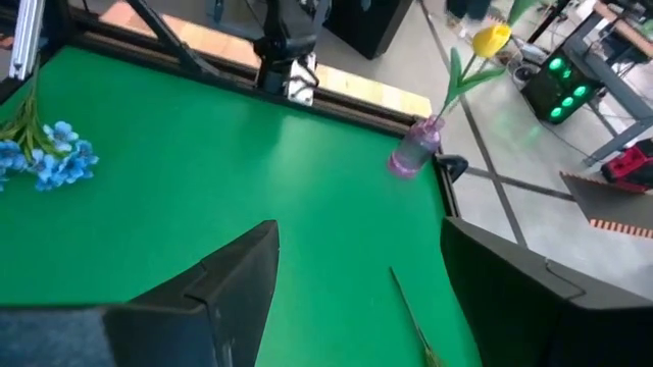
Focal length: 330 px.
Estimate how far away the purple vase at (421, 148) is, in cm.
61.9
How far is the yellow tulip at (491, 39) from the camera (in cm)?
41.2
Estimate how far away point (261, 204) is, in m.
0.512
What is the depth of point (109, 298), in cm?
37.1
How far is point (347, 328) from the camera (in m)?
0.441
